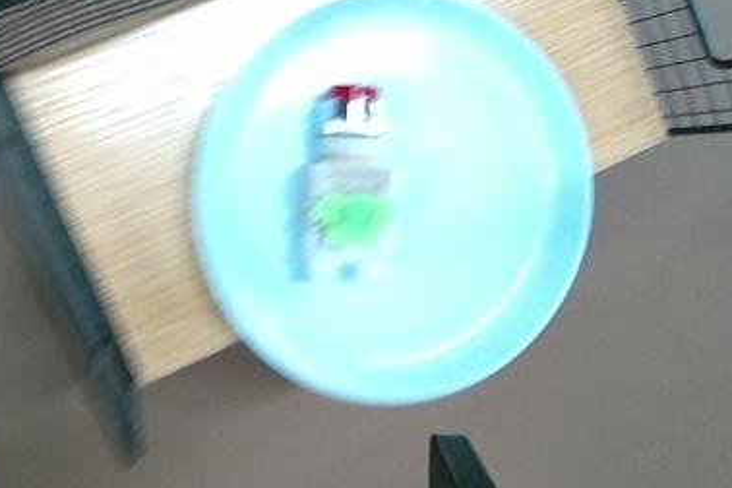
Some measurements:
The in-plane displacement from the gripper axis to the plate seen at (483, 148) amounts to 12 centimeters to the right and 6 centimeters up.
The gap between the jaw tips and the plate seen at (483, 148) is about 24 centimeters.
